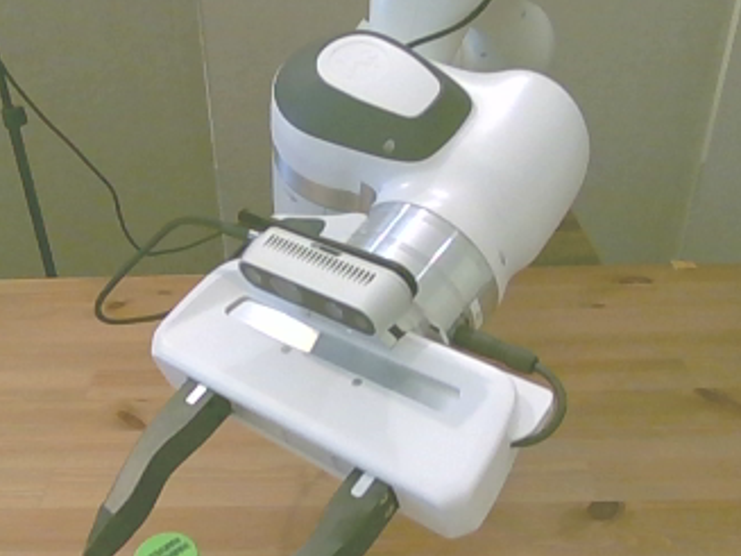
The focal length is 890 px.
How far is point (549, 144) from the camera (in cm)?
46.7
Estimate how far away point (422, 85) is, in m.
0.463
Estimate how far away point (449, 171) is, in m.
0.456
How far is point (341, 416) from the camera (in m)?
0.403
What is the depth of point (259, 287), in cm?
46.9
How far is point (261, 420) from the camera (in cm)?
45.1
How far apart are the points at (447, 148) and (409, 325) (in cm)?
10.1
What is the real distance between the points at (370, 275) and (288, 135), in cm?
10.7
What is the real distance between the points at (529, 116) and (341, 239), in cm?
12.5
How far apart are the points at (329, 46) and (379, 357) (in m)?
0.179
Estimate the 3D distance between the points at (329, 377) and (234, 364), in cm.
5.2
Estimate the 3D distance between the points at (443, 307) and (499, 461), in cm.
8.3
